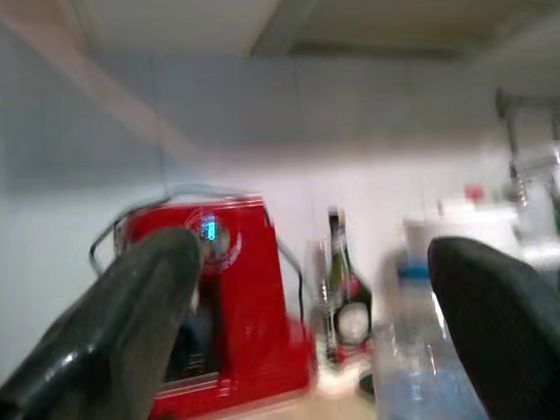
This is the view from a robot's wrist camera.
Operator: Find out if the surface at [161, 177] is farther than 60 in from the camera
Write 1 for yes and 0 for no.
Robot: 0
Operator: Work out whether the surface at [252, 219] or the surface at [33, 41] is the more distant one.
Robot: surface at [33, 41]
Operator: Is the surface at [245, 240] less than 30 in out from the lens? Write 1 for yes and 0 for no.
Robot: 1
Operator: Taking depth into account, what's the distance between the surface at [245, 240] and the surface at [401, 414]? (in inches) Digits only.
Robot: 13.6
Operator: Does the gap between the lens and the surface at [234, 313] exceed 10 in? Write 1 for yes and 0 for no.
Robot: 1
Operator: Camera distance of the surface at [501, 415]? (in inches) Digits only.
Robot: 2.7
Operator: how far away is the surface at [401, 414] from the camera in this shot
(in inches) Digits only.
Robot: 7.6
